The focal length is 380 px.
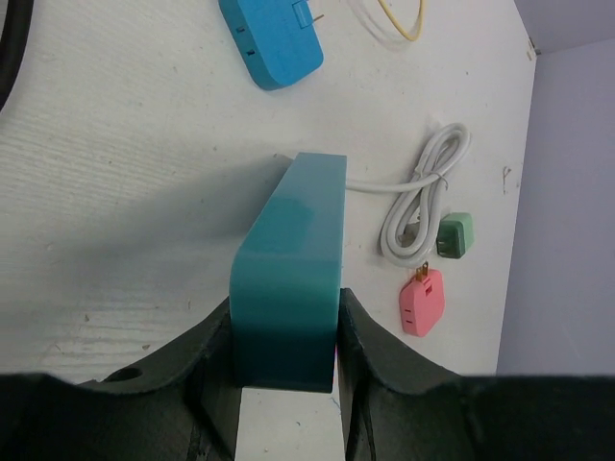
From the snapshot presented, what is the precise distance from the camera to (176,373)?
72mm

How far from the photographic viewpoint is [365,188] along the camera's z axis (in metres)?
0.310

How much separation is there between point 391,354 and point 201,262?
5.81 inches

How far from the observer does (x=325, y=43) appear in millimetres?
267

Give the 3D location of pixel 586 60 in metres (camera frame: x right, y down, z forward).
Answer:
(0.493, -0.314, 0.669)

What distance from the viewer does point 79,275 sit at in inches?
6.42

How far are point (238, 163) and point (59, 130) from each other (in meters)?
0.091

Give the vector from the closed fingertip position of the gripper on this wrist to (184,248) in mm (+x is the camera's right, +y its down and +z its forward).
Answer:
(-61, -17, 51)

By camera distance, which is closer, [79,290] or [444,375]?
[444,375]

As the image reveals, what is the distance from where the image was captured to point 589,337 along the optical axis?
0.594m

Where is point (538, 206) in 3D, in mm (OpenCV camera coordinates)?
(410, -49, 676)

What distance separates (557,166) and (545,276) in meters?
0.199

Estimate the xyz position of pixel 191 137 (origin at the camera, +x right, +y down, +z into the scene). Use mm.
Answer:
(-65, -51, 198)

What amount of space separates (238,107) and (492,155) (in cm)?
43.2

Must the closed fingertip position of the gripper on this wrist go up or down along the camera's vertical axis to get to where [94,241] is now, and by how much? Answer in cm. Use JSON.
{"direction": "up", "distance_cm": 2.1}

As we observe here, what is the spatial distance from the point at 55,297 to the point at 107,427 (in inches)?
5.47

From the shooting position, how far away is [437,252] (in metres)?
0.423

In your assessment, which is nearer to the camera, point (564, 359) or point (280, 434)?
point (280, 434)

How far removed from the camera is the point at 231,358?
4.13 inches

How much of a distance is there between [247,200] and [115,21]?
0.108 m

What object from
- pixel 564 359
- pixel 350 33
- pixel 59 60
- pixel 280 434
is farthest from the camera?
pixel 564 359

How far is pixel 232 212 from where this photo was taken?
0.719ft

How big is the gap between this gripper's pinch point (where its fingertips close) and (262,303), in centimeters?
4.5

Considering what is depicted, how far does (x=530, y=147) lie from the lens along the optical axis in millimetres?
704

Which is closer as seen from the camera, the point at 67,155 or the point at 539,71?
the point at 67,155

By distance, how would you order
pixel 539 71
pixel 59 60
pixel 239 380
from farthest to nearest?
pixel 539 71 > pixel 59 60 > pixel 239 380

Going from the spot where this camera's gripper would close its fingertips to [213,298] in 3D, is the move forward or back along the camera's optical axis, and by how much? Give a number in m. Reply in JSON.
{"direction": "forward", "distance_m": 0.066}
